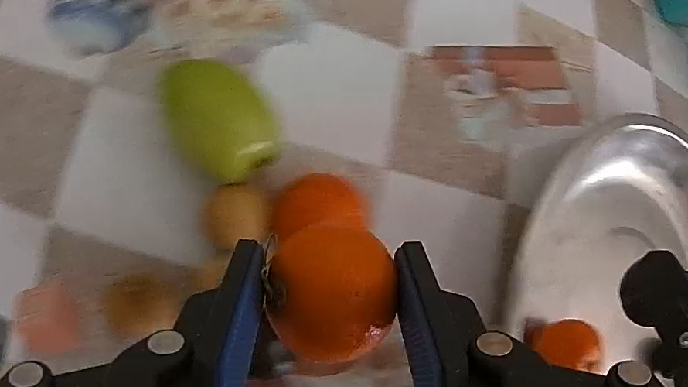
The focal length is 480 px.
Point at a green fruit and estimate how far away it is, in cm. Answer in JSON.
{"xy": [223, 125], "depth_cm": 16.4}
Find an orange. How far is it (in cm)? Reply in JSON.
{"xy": [330, 283], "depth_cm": 9.9}
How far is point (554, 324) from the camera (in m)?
0.194
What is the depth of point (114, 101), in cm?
18.7
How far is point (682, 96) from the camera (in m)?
0.295
